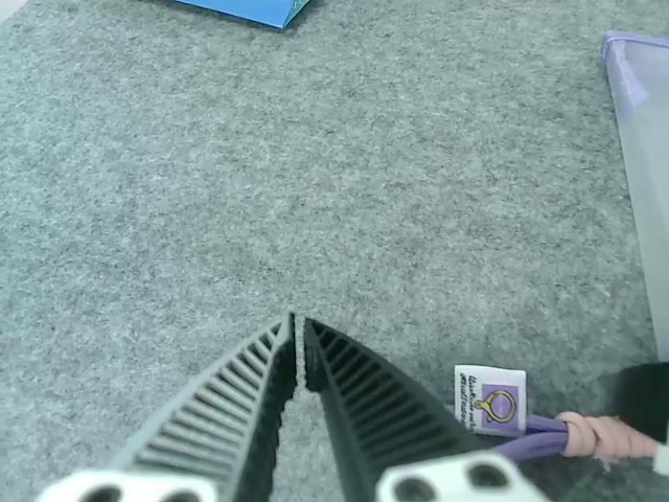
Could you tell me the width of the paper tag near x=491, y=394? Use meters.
0.028 m

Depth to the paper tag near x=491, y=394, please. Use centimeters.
19.8 cm

